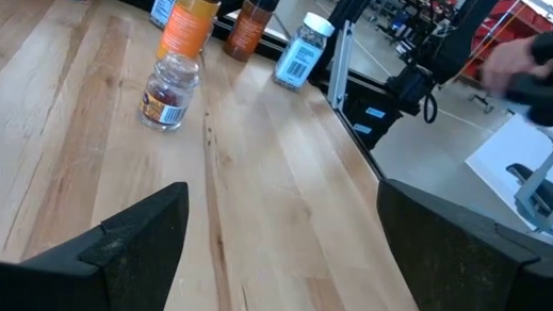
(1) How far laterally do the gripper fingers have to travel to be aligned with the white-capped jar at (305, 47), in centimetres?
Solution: right: 6.9 centimetres
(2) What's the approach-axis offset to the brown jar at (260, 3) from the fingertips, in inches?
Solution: approx. 16.4 inches
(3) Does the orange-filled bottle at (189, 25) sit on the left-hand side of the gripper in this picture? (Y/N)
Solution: Y
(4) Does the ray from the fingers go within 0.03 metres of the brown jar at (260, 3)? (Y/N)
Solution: N
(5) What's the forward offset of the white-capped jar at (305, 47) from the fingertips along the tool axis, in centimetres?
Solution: approx. 39.7 centimetres
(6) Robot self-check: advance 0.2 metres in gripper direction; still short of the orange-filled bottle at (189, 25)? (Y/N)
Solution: Y
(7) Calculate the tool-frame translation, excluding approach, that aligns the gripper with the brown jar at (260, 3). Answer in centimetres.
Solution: right: 0.7 centimetres / up: 6.3 centimetres
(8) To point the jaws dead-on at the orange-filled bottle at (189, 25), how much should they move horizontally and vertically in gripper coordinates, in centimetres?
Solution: left: 7.5 centimetres / up: 3.9 centimetres
